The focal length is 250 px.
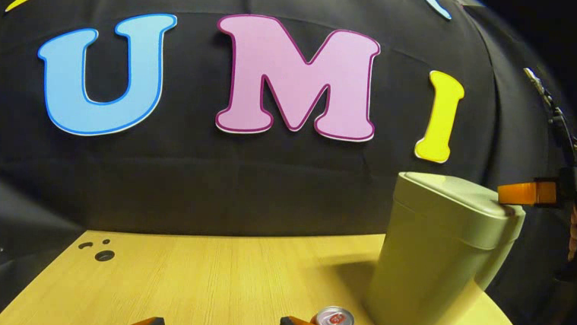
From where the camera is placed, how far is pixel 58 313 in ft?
0.648

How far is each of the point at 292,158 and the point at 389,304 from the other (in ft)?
1.318

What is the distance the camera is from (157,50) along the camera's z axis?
0.411 meters

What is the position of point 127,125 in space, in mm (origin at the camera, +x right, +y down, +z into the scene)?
(-331, -108, 435)

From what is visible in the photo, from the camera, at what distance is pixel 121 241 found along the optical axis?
19.48 inches

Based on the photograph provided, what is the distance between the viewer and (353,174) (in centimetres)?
60.7

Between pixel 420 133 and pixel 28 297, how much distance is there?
1.059 metres

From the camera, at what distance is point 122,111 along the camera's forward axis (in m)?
0.422

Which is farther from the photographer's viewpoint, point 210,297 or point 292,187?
point 292,187

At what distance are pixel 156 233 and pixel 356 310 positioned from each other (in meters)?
0.538

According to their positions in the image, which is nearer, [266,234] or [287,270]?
[287,270]

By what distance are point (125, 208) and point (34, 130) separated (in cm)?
35.4

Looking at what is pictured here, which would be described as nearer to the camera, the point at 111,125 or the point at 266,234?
the point at 111,125

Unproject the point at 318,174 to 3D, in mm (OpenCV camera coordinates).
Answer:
(74, 31, 589)

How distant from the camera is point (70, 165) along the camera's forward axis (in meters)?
0.414

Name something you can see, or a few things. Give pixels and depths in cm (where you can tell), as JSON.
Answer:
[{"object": "garbage bin", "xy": [436, 265]}, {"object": "wooden desk", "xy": [204, 275], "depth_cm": 43.9}]

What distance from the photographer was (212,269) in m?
0.462

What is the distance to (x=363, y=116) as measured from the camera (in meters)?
0.566
